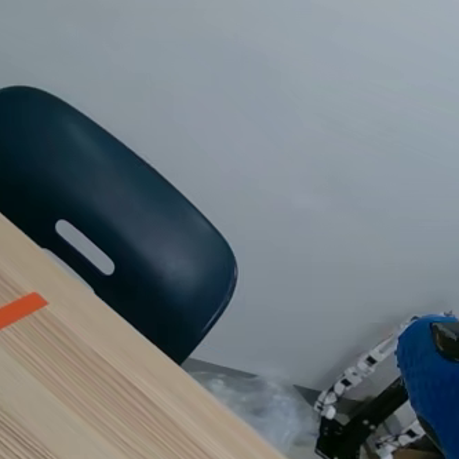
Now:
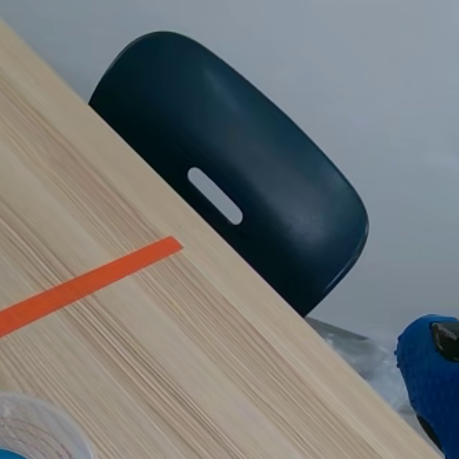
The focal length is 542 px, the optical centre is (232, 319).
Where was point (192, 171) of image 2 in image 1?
[59, 223]
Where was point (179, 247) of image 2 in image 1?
[44, 303]
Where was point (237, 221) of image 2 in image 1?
[109, 271]
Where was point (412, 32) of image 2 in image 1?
[269, 86]
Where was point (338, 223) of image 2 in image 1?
[208, 269]
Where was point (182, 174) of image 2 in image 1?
[49, 227]
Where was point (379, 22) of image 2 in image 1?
[238, 77]
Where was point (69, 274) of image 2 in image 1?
out of view
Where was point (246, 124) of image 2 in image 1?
[111, 176]
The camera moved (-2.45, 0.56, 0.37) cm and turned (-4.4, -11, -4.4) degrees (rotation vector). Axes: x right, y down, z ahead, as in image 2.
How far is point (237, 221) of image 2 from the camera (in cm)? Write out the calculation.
Same point in image 1: (109, 271)
Lens distortion: small
Corrected for the turn = (109, 271) rotated by (4.4, 11, 4.4) degrees = (220, 225)
Shift in x = 220 − 237 = -17 px
Pixels from centre = 220 − 232 = -12 px
Depth = (focal length × move right − pixels from centre × move ahead) / shift = (542 × (-2.45) − (-12) × 0.37) / (-17) = (-1327.9 − (-4.44)) / (-17) = -1323.46 / (-17) = 77.9 cm
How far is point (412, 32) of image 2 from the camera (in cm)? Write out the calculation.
Same point in image 1: (269, 86)
Lens distortion: too large to triangulate
Depth by eye ≈ 106.0 cm
